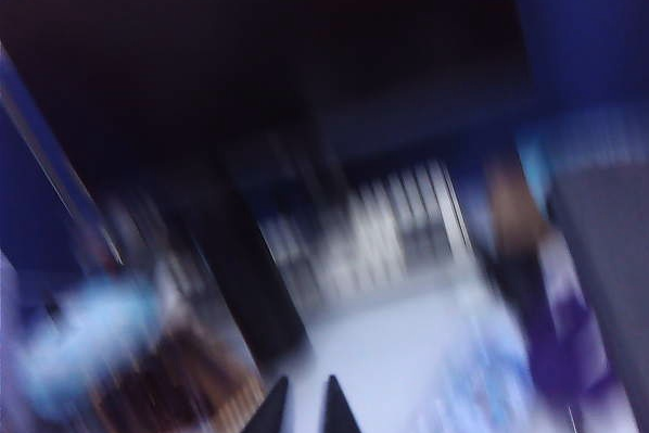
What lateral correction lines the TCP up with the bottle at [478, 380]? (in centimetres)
right by 11.8 cm

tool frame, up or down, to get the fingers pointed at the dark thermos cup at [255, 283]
down

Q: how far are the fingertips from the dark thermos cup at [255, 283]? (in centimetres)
43.8 cm

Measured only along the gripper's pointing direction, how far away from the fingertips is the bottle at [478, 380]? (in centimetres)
23.3 cm

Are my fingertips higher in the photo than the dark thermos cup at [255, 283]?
no

